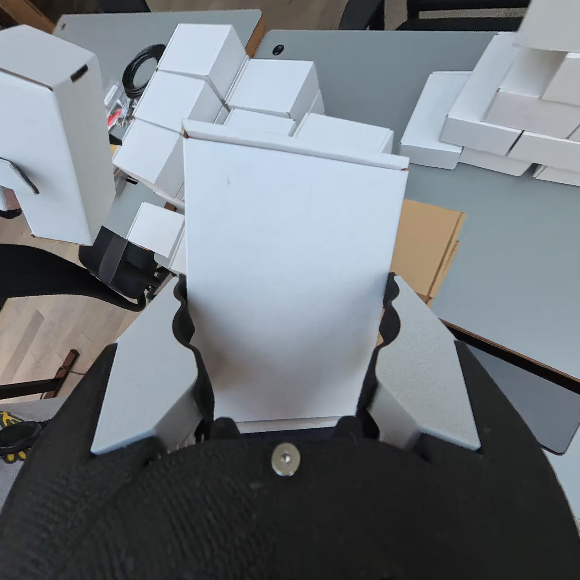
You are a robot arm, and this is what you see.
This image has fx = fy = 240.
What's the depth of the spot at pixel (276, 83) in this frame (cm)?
46cm
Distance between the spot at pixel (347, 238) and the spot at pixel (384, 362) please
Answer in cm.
6cm
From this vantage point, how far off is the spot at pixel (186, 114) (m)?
0.45m
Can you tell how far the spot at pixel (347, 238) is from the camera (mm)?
117mm
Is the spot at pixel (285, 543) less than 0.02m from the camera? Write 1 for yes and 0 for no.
0
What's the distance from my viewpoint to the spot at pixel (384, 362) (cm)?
8cm
